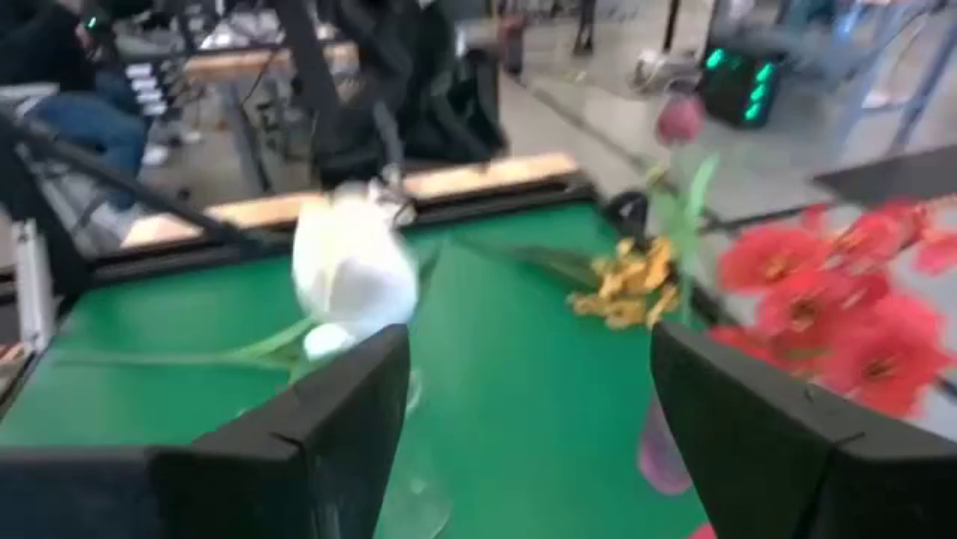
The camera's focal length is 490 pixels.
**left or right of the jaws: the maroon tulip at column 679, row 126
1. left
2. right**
2.

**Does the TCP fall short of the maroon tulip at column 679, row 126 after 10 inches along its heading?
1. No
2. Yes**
2.

